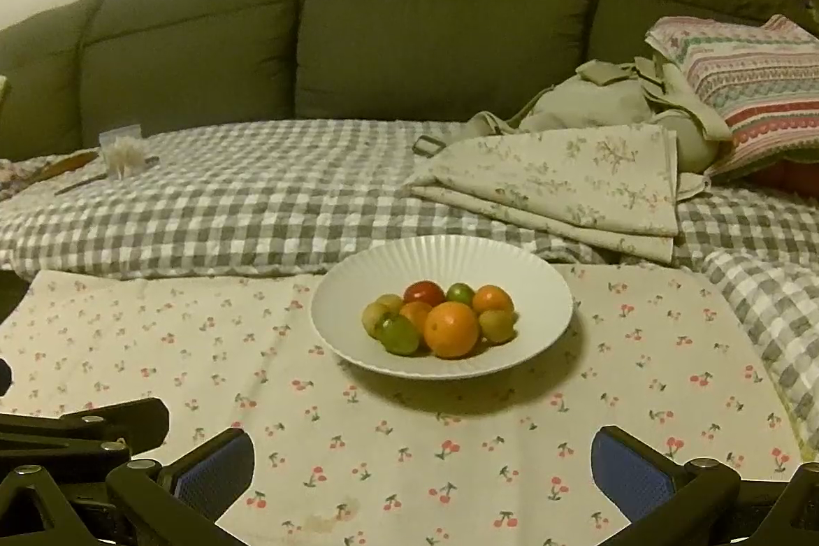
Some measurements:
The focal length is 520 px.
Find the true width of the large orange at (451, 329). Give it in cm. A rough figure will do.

A gripper closing on the large orange at (451, 329) needs an opening of about 4 centimeters.

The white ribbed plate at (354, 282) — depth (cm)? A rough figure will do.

The camera sees the white ribbed plate at (354, 282) at a depth of 46 centimeters.

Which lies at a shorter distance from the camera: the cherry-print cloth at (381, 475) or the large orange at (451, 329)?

Between the large orange at (451, 329) and the cherry-print cloth at (381, 475), the nearer to the camera turns out to be the cherry-print cloth.

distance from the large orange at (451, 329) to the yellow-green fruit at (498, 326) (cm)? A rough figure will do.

The Euclidean distance from the large orange at (451, 329) to the yellow-green fruit at (498, 326) measures 4 centimeters.

